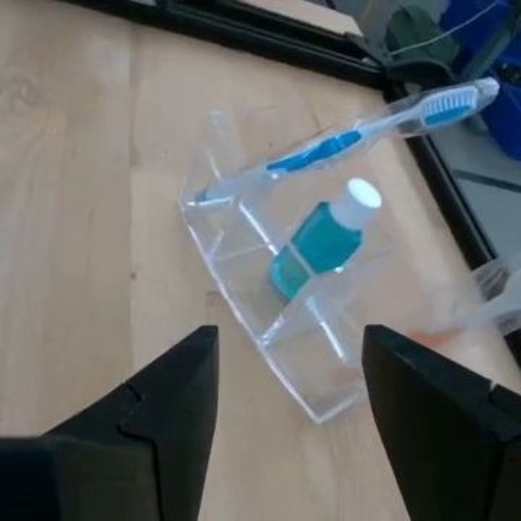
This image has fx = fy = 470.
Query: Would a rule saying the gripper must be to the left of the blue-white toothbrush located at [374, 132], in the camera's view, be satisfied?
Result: Yes
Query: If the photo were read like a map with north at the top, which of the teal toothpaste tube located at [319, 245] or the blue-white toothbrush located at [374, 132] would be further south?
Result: The teal toothpaste tube
